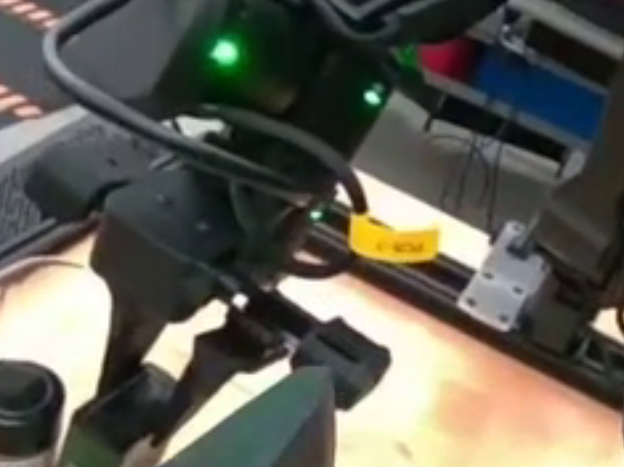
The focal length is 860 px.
**Question:** depth of pixel column 386, row 428
[centimeters] No need to be exact. Answer in a sentence.
**Answer:** From the viewpoint of this photo, pixel column 386, row 428 is 61 centimetres away.

**Question:** pixel column 343, row 33 or pixel column 277, row 338 nearer to camera
Answer in a sentence.
**Answer:** Between pixel column 343, row 33 and pixel column 277, row 338, the one closer to the camera is pixel column 343, row 33.

**Question:** Along the viewing direction, how far away is pixel column 96, row 444? [centimeters] No need to be exact. Answer in a sentence.
**Answer:** Pixel column 96, row 444 lies at roughly 40 centimetres from the camera.

**Question:** How far does the camera sit from pixel column 232, row 202? [centimeters] No need to be exact. Answer in a sentence.
**Answer:** The estimated depth of pixel column 232, row 202 from the camera is 35 centimetres.

**Question:** What's the camera depth reading for pixel column 83, row 327? [centimeters] No need to be exact. Answer in a sentence.
**Answer:** Relative to the camera, pixel column 83, row 327 sits at a depth of 62 centimetres.

